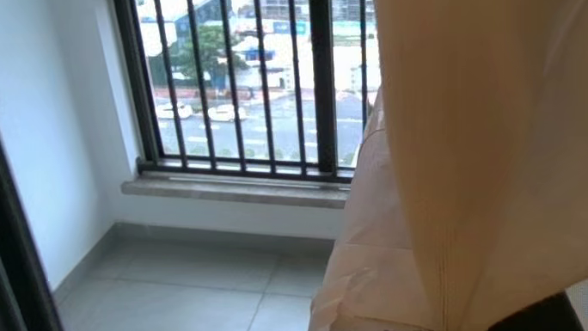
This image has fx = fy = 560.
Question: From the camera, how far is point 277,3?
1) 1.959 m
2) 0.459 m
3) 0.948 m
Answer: 1)

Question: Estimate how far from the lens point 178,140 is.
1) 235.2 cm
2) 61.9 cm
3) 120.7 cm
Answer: 1)

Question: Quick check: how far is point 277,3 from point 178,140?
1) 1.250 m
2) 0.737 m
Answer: 2)

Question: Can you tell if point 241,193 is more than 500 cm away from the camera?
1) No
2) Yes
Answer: 1)

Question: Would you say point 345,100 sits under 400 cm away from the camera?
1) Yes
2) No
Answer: 1)

